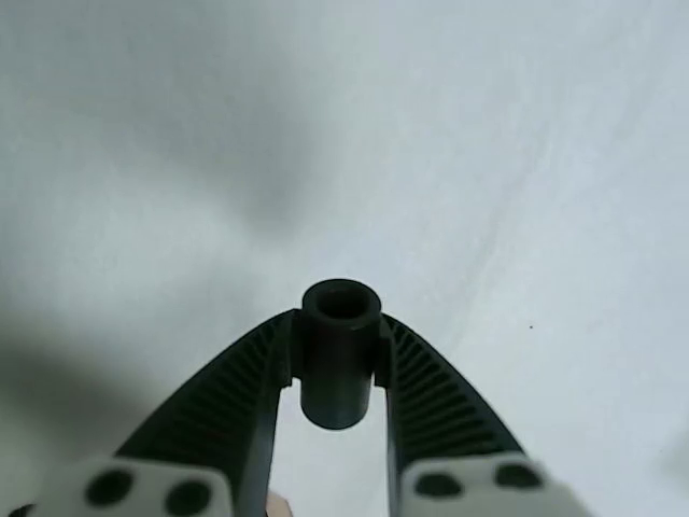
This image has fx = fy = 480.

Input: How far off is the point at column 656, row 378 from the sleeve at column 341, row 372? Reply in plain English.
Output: Close to 5.5 inches.
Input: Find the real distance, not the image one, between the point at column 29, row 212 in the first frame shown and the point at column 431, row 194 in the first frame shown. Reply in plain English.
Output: Roughly 5.3 inches.
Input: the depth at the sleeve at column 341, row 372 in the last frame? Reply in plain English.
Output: The sleeve at column 341, row 372 in the last frame sits about 5.0 inches away.
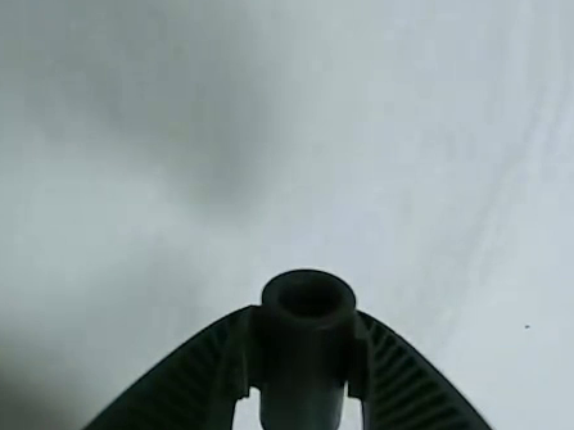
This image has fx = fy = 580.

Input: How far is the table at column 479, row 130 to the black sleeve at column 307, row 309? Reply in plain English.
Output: Roughly 2.9 inches in a straight line.
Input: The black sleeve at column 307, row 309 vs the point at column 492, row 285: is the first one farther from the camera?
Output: No
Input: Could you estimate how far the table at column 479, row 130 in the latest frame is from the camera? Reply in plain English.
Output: Its depth is about 6.3 inches.
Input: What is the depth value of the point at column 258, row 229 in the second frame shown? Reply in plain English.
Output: Its depth is about 6.8 inches.
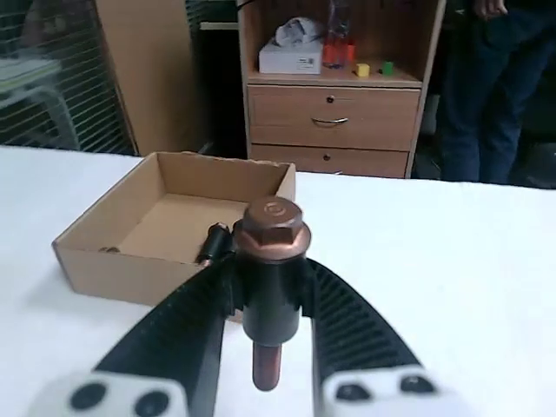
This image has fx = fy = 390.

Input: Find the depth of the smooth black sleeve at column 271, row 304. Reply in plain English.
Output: It's roughly 4.9 inches from the lens.
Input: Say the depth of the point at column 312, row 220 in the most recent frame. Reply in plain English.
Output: Close to 16.3 inches.
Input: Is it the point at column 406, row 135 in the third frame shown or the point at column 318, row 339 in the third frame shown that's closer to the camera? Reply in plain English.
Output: The point at column 318, row 339 in the third frame shown, it seems.
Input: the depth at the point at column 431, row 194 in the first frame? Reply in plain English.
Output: Close to 6.5 inches.
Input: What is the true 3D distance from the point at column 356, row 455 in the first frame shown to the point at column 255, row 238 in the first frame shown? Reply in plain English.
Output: Around 3.9 inches, point to point.
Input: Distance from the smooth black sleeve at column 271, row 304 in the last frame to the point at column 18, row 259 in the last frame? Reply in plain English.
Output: They're about 12.7 inches apart.
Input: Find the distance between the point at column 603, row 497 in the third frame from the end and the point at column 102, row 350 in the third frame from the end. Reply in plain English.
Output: Roughly 8.5 inches in a straight line.
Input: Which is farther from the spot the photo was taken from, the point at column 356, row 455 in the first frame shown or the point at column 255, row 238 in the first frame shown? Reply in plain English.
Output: The point at column 356, row 455 in the first frame shown is deeper.
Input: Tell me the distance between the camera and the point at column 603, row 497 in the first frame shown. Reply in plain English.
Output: Approximately 8.4 inches.
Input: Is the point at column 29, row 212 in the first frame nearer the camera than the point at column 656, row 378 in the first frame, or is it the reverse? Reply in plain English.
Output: The point at column 29, row 212 in the first frame is closest.
